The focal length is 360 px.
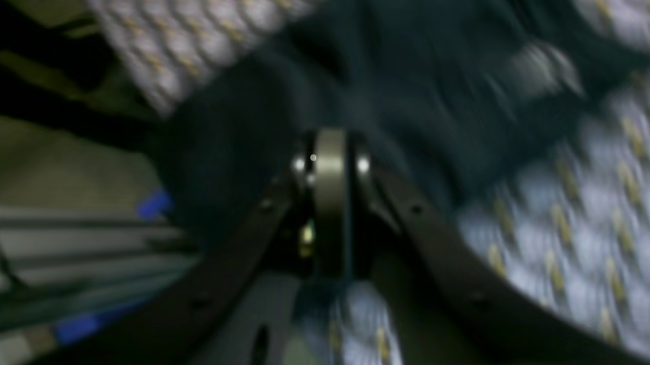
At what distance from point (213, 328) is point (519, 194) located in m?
0.185

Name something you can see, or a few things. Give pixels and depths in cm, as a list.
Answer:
- black shirt (395,74): 21.5 cm

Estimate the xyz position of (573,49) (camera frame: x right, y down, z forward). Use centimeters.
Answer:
(13.6, -7.3, 18.8)

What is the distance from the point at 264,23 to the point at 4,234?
202mm

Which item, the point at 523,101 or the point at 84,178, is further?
the point at 84,178

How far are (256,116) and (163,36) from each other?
0.346ft

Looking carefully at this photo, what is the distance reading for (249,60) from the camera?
0.784 ft

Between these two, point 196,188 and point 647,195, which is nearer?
point 647,195

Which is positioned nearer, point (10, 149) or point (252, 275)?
point (252, 275)

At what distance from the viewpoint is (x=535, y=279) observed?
0.185 m

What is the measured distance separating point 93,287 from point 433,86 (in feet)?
0.851

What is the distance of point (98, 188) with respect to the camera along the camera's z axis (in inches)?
42.15

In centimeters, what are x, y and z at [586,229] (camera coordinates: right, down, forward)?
(13.8, 2.5, 18.1)

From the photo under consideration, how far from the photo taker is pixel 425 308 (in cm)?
6.6

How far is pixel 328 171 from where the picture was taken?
9.4 centimetres

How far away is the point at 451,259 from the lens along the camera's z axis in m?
0.066

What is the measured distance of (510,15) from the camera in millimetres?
199

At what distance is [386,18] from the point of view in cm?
22.0
